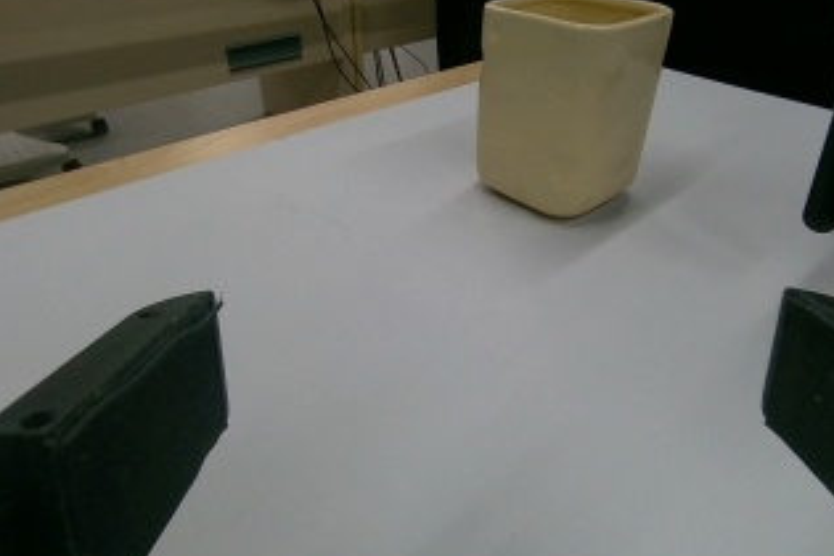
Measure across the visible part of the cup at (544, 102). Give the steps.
Physical size ~ 9.5 cm
Opposite edges: (481, 100), (653, 108)
Size in pixels = sqrt((653 - 481)**2 + (108 - 100)**2) = 172 px
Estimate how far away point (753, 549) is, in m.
0.17
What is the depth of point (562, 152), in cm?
30.3
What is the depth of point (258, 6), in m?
1.36
